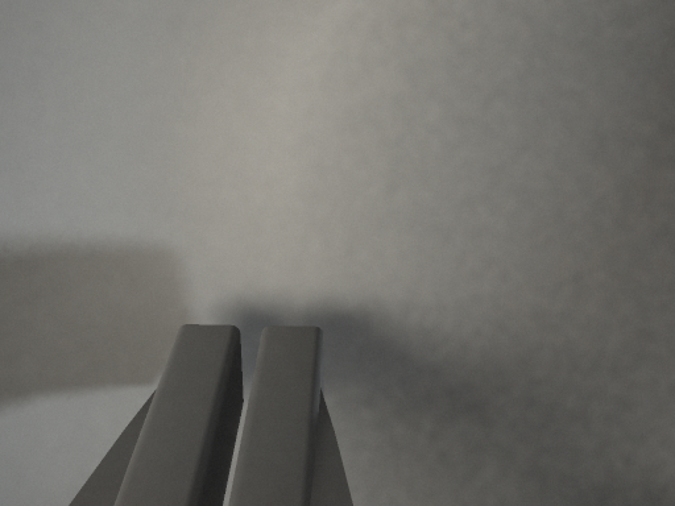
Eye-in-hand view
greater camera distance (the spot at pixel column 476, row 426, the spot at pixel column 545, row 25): the spot at pixel column 476, row 426
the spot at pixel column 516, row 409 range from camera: 10 centimetres
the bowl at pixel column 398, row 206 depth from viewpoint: 9 centimetres
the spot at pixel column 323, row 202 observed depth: 9 centimetres
